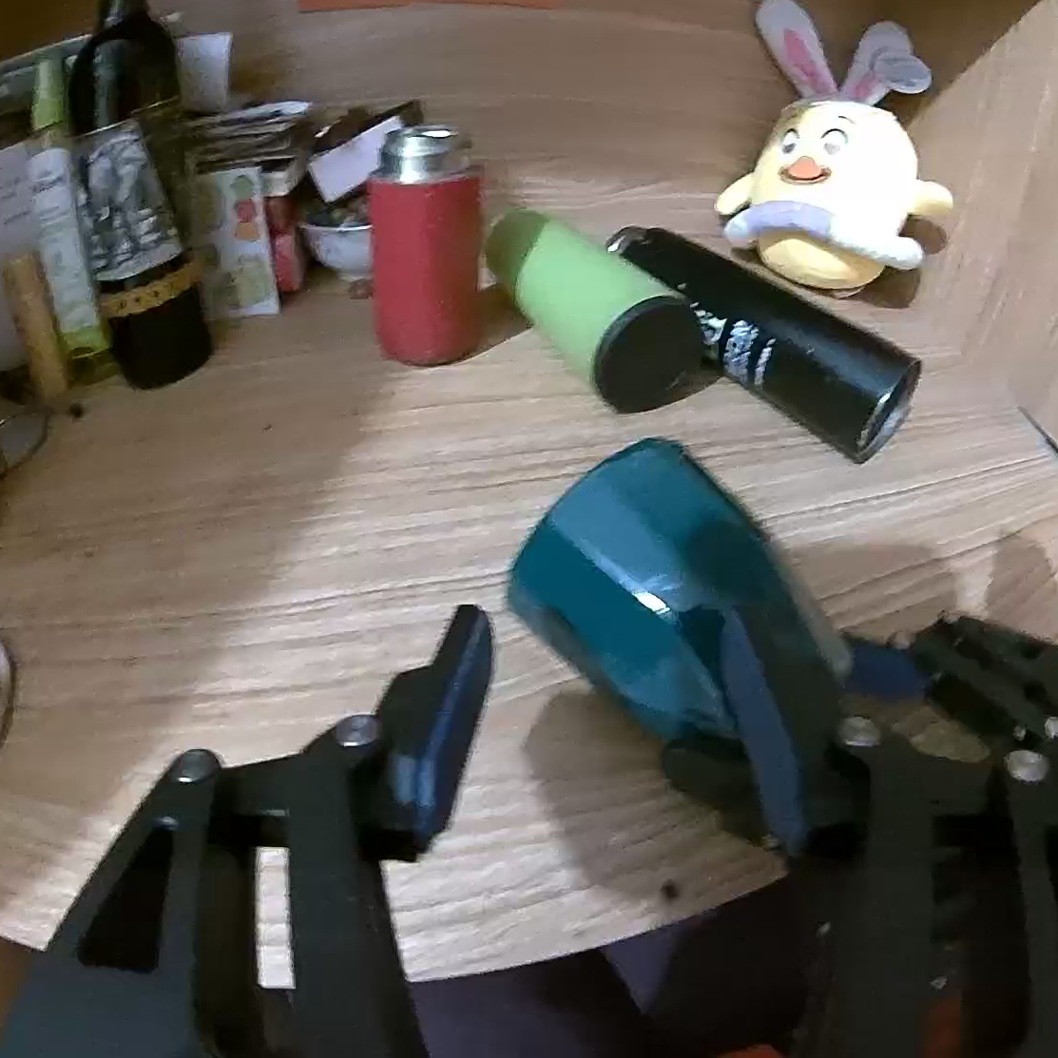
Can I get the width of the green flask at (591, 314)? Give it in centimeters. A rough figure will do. The physical width of the green flask at (591, 314) comes out to 6 cm.
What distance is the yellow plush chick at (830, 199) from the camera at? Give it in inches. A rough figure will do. From where the picture was taken, the yellow plush chick at (830, 199) is about 16 in away.
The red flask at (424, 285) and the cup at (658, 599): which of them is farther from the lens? Of the red flask at (424, 285) and the cup at (658, 599), the one farther from the camera is the red flask.
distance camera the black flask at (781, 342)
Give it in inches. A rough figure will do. In this image, the depth of the black flask at (781, 342) is roughly 11 in.
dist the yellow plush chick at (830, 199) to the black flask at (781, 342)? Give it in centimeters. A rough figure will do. Straight-line distance, the yellow plush chick at (830, 199) to the black flask at (781, 342): 21 cm.
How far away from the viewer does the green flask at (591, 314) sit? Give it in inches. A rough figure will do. The green flask at (591, 314) sits 11 in from the camera.
